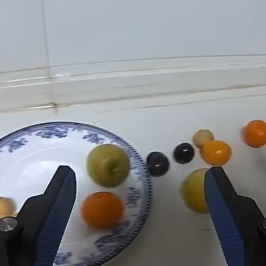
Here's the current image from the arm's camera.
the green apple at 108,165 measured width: 5.0 centimetres
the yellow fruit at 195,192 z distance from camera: 26.7 centimetres
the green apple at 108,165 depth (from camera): 28.5 centimetres
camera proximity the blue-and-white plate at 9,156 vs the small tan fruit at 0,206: the small tan fruit
